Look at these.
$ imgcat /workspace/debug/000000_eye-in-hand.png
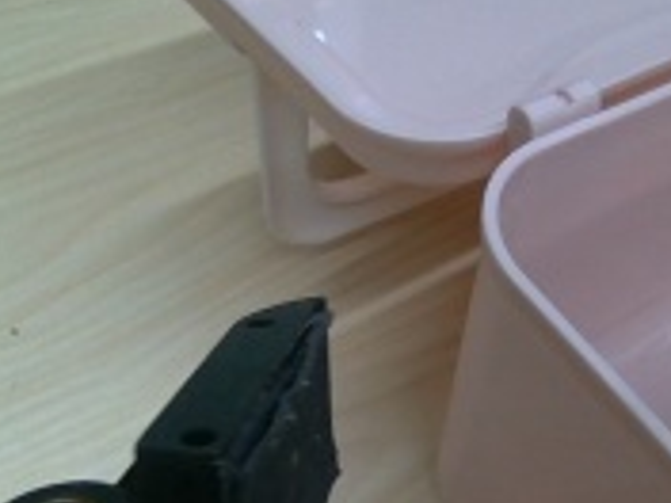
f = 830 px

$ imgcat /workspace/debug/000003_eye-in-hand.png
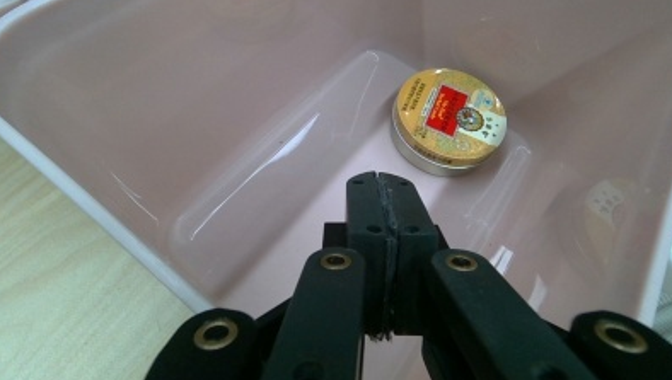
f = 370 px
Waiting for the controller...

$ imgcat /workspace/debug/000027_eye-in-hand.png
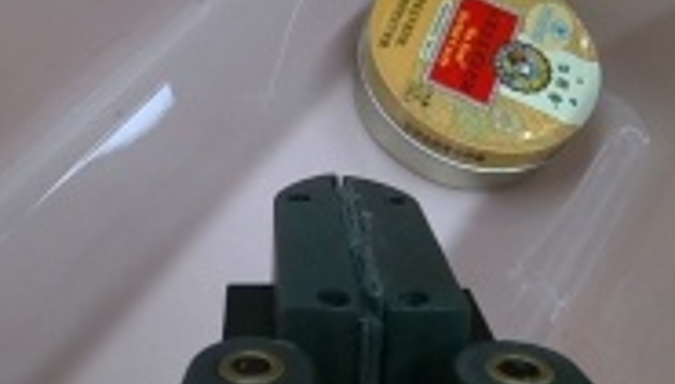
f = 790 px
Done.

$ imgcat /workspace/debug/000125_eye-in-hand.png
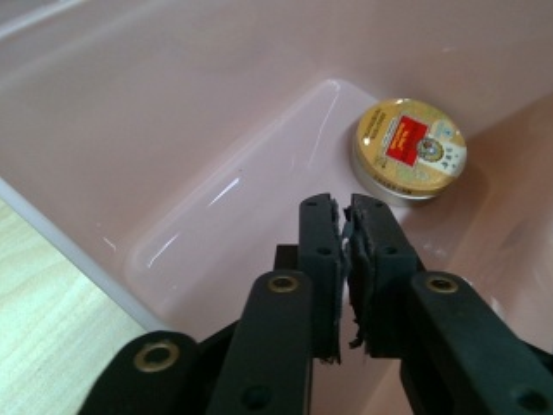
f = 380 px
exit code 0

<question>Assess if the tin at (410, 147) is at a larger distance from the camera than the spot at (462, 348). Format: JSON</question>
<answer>{"value": true}</answer>
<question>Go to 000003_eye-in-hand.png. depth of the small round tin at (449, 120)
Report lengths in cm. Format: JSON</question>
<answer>{"value_cm": 21.8}</answer>
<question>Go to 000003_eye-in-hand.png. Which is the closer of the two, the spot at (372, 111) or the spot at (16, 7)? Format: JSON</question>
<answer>{"value": "spot at (16, 7)"}</answer>
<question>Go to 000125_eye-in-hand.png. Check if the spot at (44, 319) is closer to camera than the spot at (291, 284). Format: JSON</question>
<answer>{"value": false}</answer>
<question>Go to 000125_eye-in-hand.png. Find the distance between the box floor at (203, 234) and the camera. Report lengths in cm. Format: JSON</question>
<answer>{"value_cm": 21.2}</answer>
